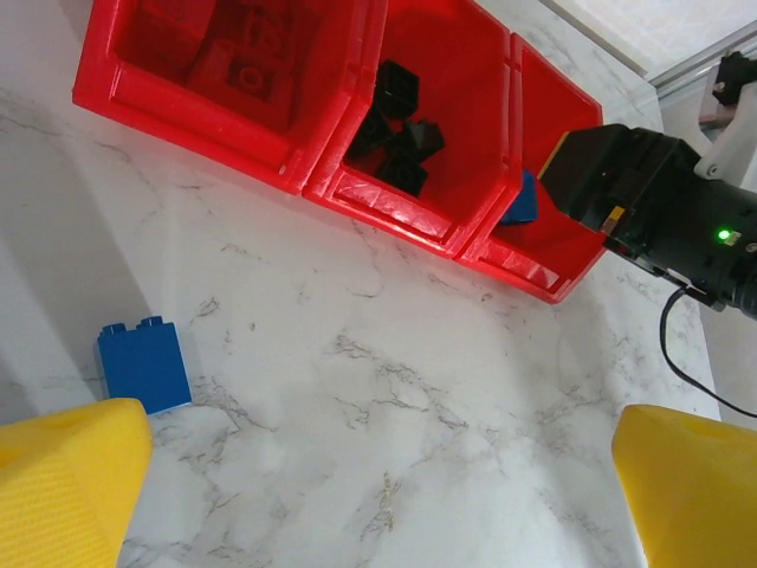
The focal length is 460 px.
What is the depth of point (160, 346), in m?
0.209
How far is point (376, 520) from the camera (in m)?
0.283
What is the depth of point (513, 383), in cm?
38.1
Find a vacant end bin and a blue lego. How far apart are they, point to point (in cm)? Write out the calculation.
Vacant end bin: at (545, 255), depth: about 39.5 cm
Blue lego: at (143, 363), depth: about 20.3 cm
Offset across the image: about 25.4 cm
Depth offset = 39.5 - 20.3 = 19.2 cm
Distance = sqrt(offset across the image^2 + depth offset^2) = sqrt(25.4^2 + 19.2^2) = 31.8 cm
